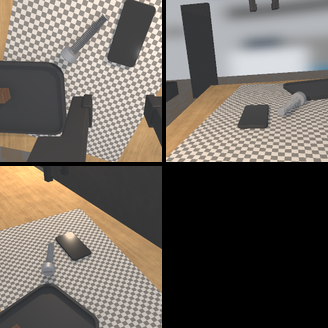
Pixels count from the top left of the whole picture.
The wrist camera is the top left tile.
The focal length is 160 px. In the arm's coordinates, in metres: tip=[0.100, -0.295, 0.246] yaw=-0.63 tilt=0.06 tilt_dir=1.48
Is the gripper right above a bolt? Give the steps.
Bolt: pixel (73, 51)
Where the gripper would land: (109, 43)
Error right in the image ~ -0.081 m
Error up in the image ~ -0.012 m
Image right, in the arm's axes = (cos(yaw), sin(yaw)) = (cos(-0.63), sin(-0.63)) = (0.808, -0.589)
Image up, in the arm's axes = (-sin(yaw), cos(yaw)) = (0.589, 0.808)
Move = error right * image right + error up * image up = -0.081 * (0.808, -0.589) + (-0.012) * (0.589, 0.808) = (-0.073, 0.038) m
New position = tip + move = (0.100, -0.295) + (-0.073, 0.038) = (0.027, -0.257) m
Length of the move = sqrt((-0.073)**2 + 0.038**2) = 0.082 m
Lined up (within 0.02 m)? 0.082 >= 0.02, so no
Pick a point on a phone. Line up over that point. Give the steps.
Phone: pixel (130, 32)
Where the gripper would land: (109, 43)
Error right in the image ~ 0.046 m
Error up in the image ~ 0.026 m
Image right, in the arm's axes = (cos(yaw), sin(yaw)) = (cos(-0.63), sin(-0.63)) = (0.808, -0.589)
Image up, in the arm's axes = (-sin(yaw), cos(yaw)) = (0.589, 0.808)
Move = error right * image right + error up * image up = 0.046 * (0.808, -0.589) + 0.026 * (0.589, 0.808) = (0.052, -0.006) m
New position = tip + move = (0.100, -0.295) + (0.052, -0.006) = (0.152, -0.301) m
Length of the move = sqrt(0.052**2 + (-0.006)**2) = 0.052 m
Lined up before moving (within 0.02 m)? 0.052 >= 0.02, so no
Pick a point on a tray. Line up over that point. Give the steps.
Tray: pixel (26, 102)
Where the gripper would land: (109, 43)
Error right in the image ~ -0.221 m
Error up in the image ~ -0.161 m
Image right, in the arm's axes = (cos(yaw), sin(yaw)) = (cos(-0.63), sin(-0.63)) = (0.808, -0.589)
Image up, in the arm's axes = (-sin(yaw), cos(yaw)) = (0.589, 0.808)
Move = error right * image right + error up * image up = -0.221 * (0.808, -0.589) + (-0.161) * (0.589, 0.808) = (-0.273, 0.000) m
New position = tip + move = (0.100, -0.295) + (-0.273, 0.000) = (-0.173, -0.295) m
Length of the move = sqrt((-0.273)**2 + 0.000**2) = 0.273 m
Lined up before moving (within 0.02 m)? 0.273 >= 0.02, so no
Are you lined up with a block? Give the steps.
Block: pixel (0, 95)
Where the gripper would land: (109, 43)
Error right in the image ~ -0.266 m
Error up in the image ~ -0.124 m
Image right, in the arm's axes = (cos(yaw), sin(yaw)) = (cos(-0.63), sin(-0.63)) = (0.808, -0.589)
Image up, in the arm's axes = (-sin(yaw), cos(yaw)) = (0.589, 0.808)
Move = error right * image right + error up * image up = -0.266 * (0.808, -0.589) + (-0.124) * (0.589, 0.808) = (-0.288, 0.056) m
New position = tip + move = (0.100, -0.295) + (-0.288, 0.056) = (-0.188, -0.239) m
Length of the move = sqrt((-0.288)**2 + 0.056**2) = 0.293 m
Lined up (within 0.02 m)? 0.293 >= 0.02, so no
